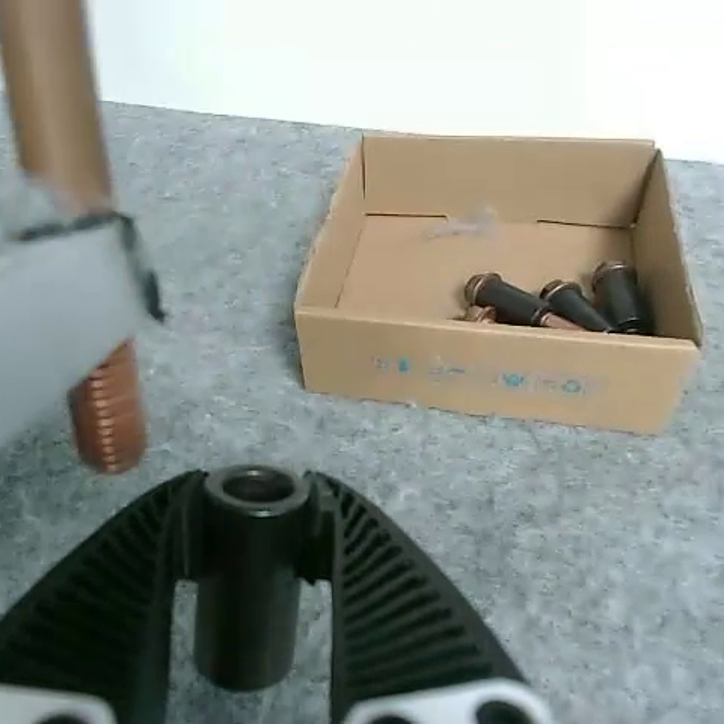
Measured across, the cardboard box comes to 15.2 cm.
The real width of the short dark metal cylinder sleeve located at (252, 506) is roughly 1.7 cm.
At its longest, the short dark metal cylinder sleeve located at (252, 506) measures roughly 3.9 cm.
